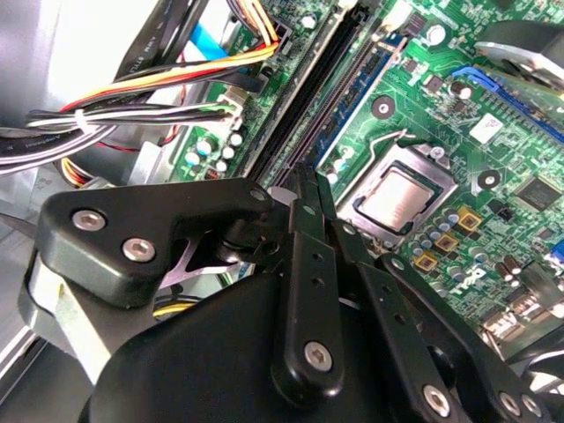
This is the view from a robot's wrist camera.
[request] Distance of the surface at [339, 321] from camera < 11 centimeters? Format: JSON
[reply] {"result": true}
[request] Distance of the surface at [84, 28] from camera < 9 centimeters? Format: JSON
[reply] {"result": false}
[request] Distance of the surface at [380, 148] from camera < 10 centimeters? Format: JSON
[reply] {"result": false}
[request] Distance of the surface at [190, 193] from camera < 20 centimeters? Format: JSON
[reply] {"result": true}
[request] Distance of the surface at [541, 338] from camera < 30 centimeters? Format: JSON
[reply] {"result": true}
